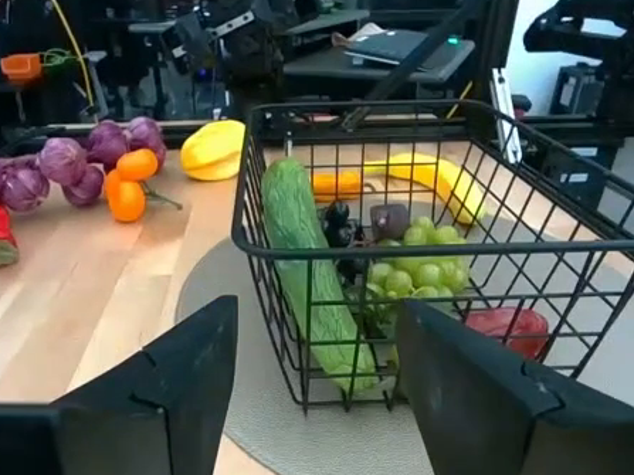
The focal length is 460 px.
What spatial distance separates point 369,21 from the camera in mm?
1519

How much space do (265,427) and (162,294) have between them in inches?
6.40

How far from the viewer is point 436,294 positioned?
0.30m

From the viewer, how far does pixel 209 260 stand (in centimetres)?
42.0

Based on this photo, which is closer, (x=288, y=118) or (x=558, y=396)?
(x=558, y=396)

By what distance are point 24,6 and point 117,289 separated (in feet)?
7.14

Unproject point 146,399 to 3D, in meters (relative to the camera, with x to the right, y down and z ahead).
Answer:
(-0.022, 0.021, 0.058)

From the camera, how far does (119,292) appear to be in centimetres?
37.2

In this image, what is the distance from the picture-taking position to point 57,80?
6.537ft

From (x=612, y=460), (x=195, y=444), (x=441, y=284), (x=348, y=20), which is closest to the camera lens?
(x=612, y=460)

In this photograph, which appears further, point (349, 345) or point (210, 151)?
point (210, 151)

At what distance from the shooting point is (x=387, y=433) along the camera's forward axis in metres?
0.27

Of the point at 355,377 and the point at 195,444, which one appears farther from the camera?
the point at 355,377

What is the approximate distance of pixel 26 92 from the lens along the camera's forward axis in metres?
1.94

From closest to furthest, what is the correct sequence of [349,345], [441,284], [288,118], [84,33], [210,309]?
[210,309], [349,345], [441,284], [288,118], [84,33]

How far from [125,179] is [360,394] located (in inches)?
13.59

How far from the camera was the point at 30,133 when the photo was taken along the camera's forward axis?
0.73m

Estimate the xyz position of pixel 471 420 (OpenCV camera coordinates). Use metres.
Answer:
(0.024, 0.029, 0.074)

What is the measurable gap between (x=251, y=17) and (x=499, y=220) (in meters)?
0.35

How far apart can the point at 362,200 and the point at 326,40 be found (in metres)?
0.86

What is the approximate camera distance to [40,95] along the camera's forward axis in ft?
6.36

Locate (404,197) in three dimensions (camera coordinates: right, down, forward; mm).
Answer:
(97, -45, 528)

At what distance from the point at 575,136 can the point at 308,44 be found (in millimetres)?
647
